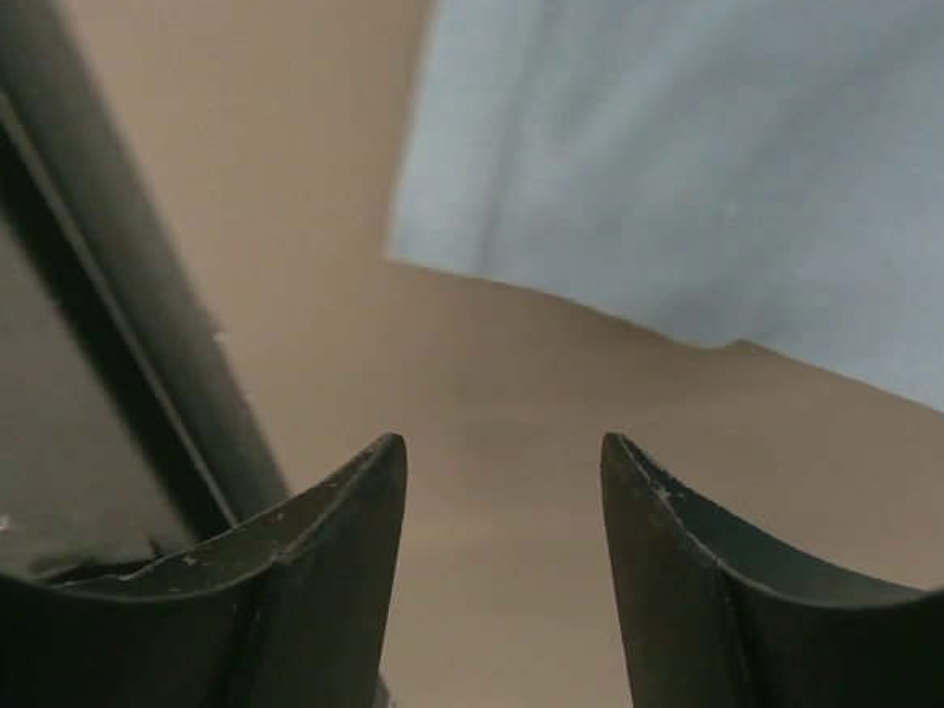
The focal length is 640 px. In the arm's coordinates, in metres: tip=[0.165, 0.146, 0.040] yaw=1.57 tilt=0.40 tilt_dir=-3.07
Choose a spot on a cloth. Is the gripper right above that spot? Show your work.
Cloth: pixel (782, 159)
Where the gripper would land: (506, 387)
Offset right in the image: about 0.062 m
Offset up in the image: about 0.062 m
Image right, in the arm's axes = (cos(yaw), sin(yaw)) = (cos(1.57), sin(1.57)) = (0.001, 1.000)
Image up, in the arm's axes = (-sin(yaw), cos(yaw)) = (-1.000, 0.001)
Move = offset right * image right + offset up * image up = 0.062 * (0.001, 1.000) + 0.062 * (-1.000, 0.001) = (-0.062, 0.062) m
Goal = tip + move = (0.165, 0.146) + (-0.062, 0.062) = (0.103, 0.208) m
Distance to move = sqrt((-0.062)^2 + 0.062^2) = 0.088 m
Lined up (within 0.02 m)? 0.088 >= 0.02, so no
